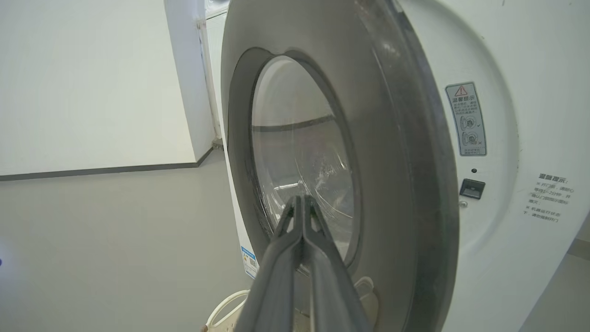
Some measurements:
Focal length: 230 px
> Quick one: depth of the grey warning label?
Options: 0.23 metres | 0.13 metres
0.23 metres
> How much length does the grey warning label have?
Options: 0.41 metres | 0.08 metres | 0.23 metres | 0.14 metres
0.08 metres
